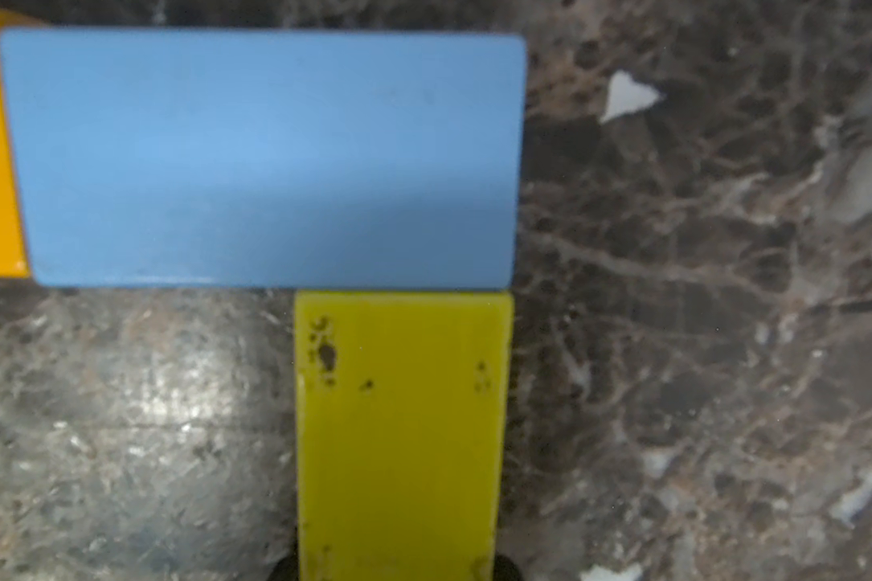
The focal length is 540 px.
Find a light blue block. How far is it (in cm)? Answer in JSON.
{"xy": [238, 158], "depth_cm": 6.4}
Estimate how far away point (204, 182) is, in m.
0.064
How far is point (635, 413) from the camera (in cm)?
9.0
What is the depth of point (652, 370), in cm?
8.8
